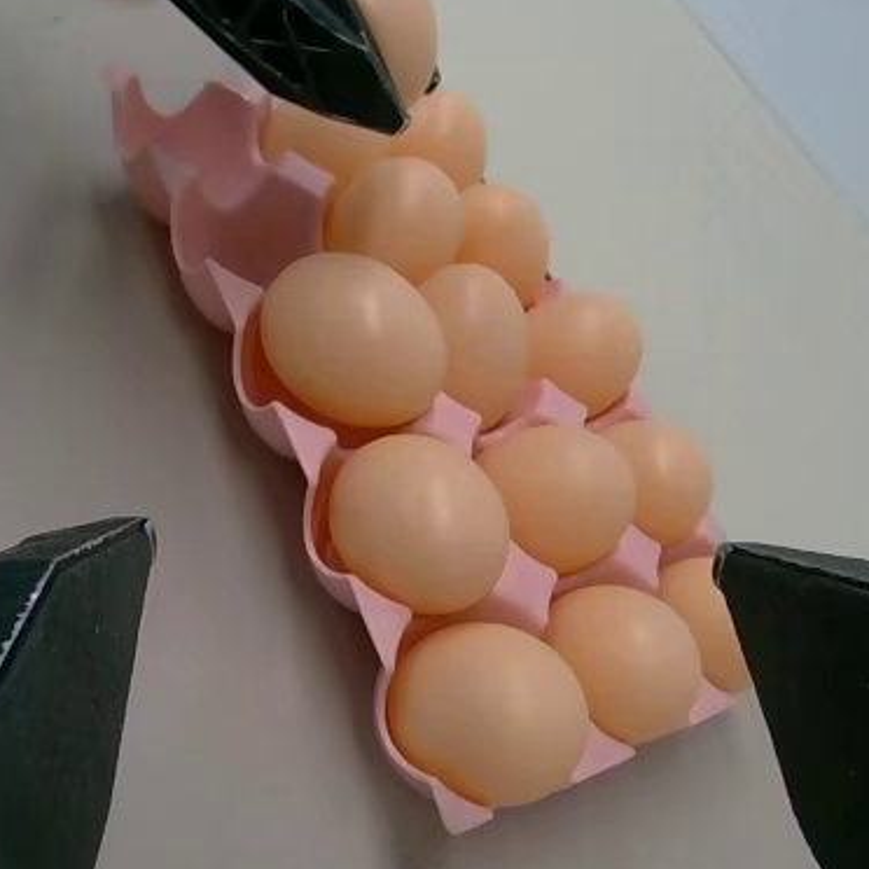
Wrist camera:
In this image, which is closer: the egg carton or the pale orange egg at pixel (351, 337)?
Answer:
the pale orange egg
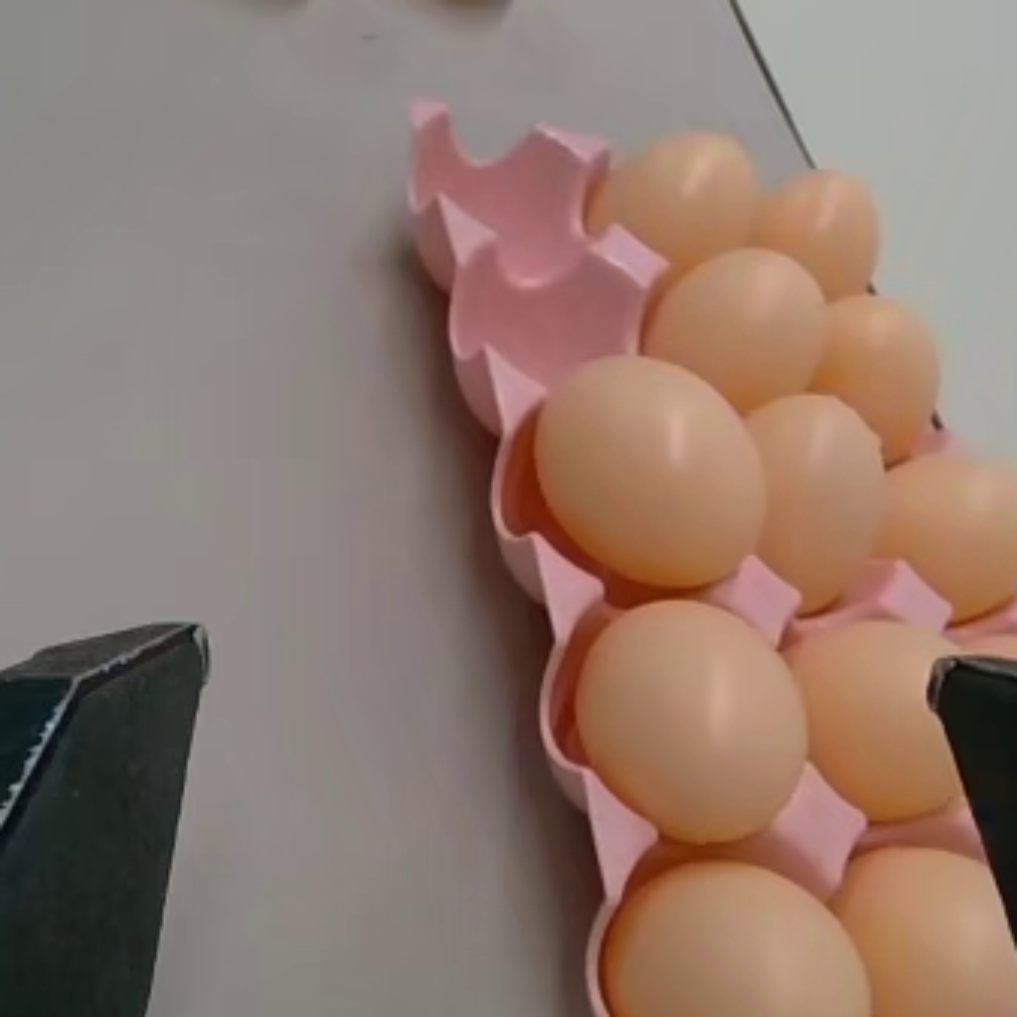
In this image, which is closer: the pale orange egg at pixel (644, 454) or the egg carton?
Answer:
the pale orange egg
